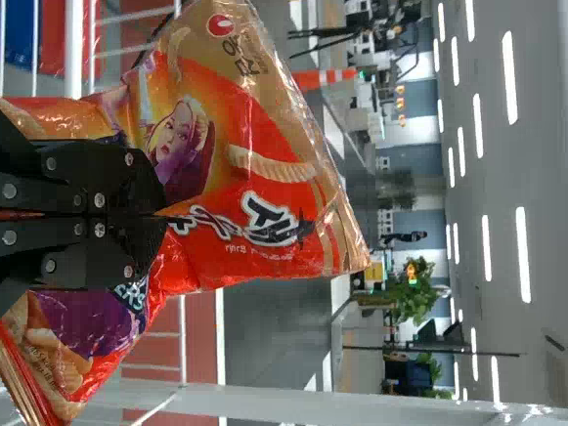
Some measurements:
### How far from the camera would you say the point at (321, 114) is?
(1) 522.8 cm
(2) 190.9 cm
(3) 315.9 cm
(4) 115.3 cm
(1) 522.8 cm

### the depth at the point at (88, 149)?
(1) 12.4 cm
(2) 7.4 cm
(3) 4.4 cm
(1) 12.4 cm

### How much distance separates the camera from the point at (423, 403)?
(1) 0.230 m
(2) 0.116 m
(1) 0.230 m

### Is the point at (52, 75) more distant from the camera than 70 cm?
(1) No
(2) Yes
(1) No

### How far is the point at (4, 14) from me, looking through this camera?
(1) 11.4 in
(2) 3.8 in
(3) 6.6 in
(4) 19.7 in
(1) 11.4 in

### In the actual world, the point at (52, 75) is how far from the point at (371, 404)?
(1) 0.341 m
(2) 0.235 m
(1) 0.341 m

